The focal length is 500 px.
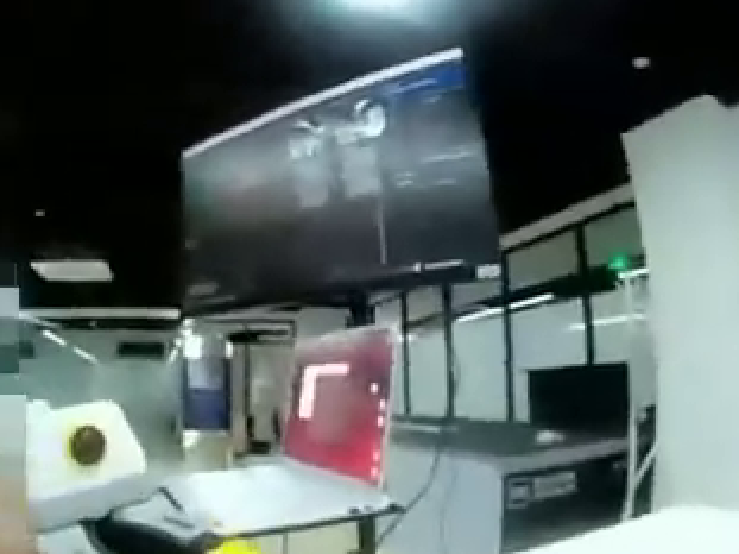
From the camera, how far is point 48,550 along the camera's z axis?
186mm

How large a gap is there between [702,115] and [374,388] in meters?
2.653

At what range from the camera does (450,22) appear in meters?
2.072

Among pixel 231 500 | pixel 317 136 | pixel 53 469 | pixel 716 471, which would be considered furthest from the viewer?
pixel 716 471

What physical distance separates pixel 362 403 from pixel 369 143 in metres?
0.386

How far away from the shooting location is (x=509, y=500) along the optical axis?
205.5 cm

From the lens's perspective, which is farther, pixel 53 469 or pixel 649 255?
pixel 649 255

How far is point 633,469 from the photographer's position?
2.161 meters

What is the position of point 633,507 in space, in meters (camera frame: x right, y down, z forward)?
(1.435, 1.120, 2.185)

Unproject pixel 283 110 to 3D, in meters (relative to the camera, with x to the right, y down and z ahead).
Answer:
(-0.140, -0.295, 0.841)

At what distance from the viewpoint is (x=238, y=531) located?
510mm

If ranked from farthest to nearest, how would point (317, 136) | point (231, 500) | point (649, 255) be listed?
point (649, 255), point (317, 136), point (231, 500)

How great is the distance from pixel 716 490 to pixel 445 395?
11.127ft

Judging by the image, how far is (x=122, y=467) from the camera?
241 millimetres

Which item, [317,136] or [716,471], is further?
[716,471]

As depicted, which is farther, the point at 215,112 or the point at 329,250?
the point at 215,112

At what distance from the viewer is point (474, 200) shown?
25.68 inches

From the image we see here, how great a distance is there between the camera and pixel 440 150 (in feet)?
2.250

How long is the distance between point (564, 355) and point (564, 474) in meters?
1.832

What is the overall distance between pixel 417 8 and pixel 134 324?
12.334 feet

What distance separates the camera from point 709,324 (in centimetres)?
214.8

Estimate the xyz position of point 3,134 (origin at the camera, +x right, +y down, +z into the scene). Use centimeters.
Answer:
(-210.9, -97.5, 235.0)

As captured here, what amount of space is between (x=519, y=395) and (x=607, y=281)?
4.389 ft
